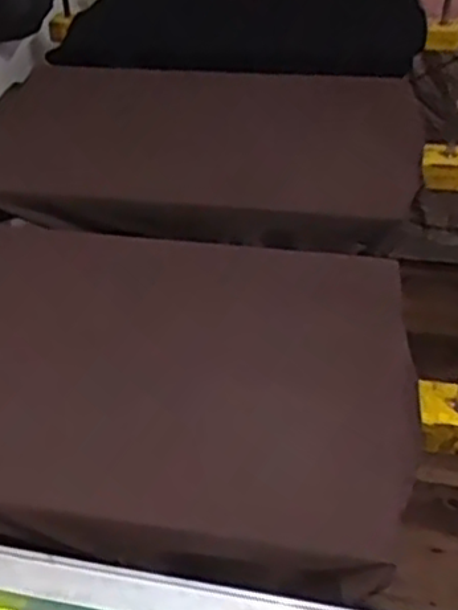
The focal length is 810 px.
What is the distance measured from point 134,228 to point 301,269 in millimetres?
290

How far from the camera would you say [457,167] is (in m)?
1.106

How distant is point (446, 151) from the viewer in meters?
1.142

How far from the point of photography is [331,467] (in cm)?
70.2

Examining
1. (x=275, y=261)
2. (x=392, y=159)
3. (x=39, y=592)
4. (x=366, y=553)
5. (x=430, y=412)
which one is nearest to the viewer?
(x=39, y=592)

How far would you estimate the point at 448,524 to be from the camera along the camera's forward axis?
1.681 meters

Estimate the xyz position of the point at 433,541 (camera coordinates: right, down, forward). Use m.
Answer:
(0.409, 0.476, 1.643)

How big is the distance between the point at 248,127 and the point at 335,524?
90.6 cm

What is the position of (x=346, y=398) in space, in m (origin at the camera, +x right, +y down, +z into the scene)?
(0.109, 0.088, 0.764)

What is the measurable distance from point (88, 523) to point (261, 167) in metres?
0.946

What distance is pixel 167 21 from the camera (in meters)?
1.556

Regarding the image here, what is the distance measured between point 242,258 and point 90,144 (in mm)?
774

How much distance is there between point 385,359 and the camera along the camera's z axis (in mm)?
799

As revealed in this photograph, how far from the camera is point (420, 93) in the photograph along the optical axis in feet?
6.000

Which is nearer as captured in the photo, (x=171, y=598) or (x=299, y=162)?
(x=171, y=598)

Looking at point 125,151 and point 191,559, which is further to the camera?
point 125,151

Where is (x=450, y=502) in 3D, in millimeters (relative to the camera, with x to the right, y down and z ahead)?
(464, 415, 1723)

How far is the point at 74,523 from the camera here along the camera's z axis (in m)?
0.661

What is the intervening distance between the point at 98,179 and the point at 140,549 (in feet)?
3.439

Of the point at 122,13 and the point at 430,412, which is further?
the point at 122,13

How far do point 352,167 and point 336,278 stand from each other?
0.626 m

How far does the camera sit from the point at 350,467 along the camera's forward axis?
708 millimetres

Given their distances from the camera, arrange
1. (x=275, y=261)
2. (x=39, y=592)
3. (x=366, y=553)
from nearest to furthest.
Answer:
(x=39, y=592)
(x=366, y=553)
(x=275, y=261)
